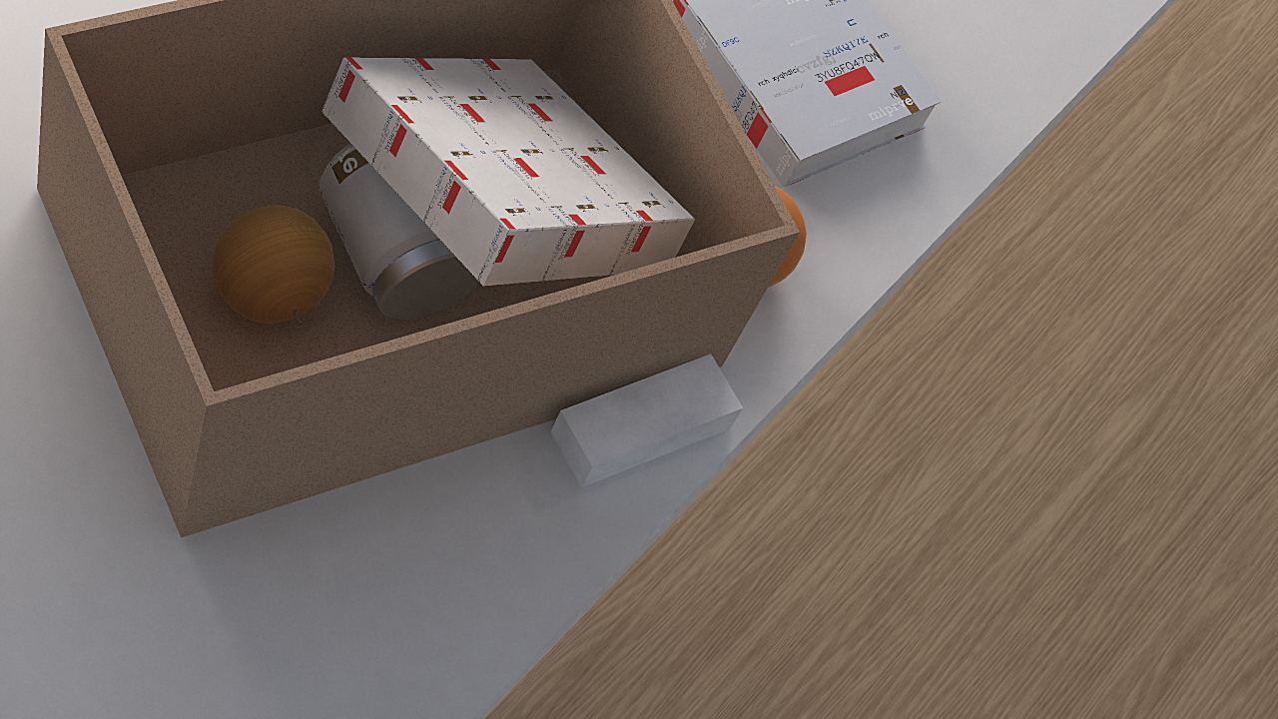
Question: Kindly provide the distance between the block at (646, 419) and the box at (505, 168).
Answer: 0.19 m

Question: Straight-line distance, the surface at (871, 325) to the surface at (265, 336)?
Answer: 1.10 m

Question: Where along the depth axis is the block at (646, 419), counting from the camera?
Answer: 1.47 m

Question: Please report the distance between the lens and the surface at (262, 90).
Answer: 1.48 m

Question: For the surface at (161, 327) and the surface at (894, 20), which is farther from the camera?
Answer: The surface at (894, 20)

Question: From where this photo was taken, how far away is the box at (505, 168)?
Answer: 1.39 m

Question: Along the viewing direction, how far away is the surface at (466, 228)?
Answer: 1.36 m

Question: How far into the scene is the surface at (871, 325), counting from the camera?
Answer: 2.45 m

